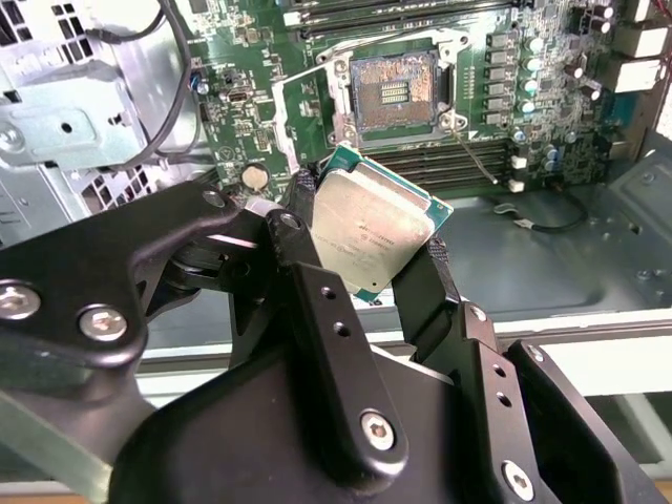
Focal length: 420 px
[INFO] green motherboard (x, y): <253, 95>
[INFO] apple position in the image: no apple in this image
